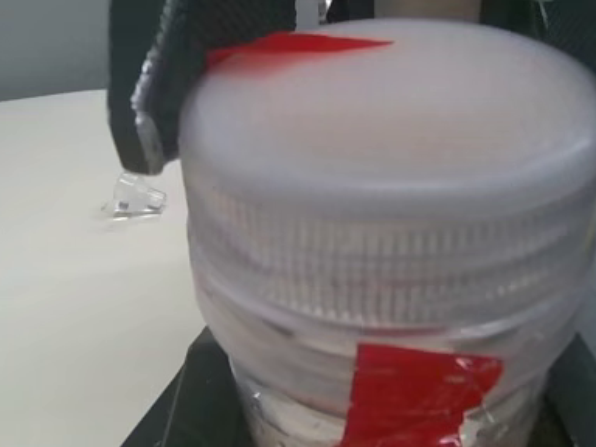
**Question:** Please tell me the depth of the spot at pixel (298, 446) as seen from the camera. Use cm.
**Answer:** I'd say 5.9cm.

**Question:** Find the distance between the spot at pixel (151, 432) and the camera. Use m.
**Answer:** About 0.063m from the camera.

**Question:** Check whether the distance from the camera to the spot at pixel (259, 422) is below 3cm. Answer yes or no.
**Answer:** no

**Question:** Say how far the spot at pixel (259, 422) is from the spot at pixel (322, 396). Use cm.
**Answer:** Estimated: 1.0cm.

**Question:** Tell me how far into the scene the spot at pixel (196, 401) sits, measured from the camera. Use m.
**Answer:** Looks like 0.064m.

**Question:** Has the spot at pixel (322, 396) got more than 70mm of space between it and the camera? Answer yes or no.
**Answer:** no

